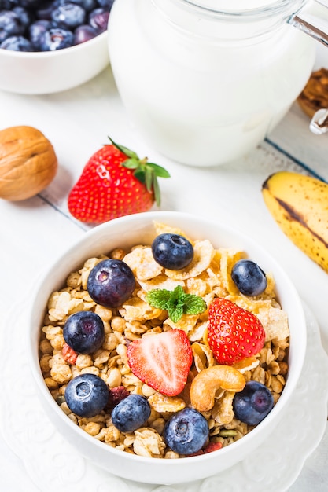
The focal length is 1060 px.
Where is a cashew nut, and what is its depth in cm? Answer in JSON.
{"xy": [214, 384], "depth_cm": 42.3}
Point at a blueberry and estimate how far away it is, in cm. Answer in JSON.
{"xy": [111, 283], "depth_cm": 44.2}
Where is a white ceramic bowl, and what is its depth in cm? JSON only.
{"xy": [145, 235], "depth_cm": 47.8}
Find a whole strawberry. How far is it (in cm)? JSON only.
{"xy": [115, 185], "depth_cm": 51.5}
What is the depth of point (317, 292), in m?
0.53
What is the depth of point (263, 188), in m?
0.54
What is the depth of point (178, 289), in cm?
44.6
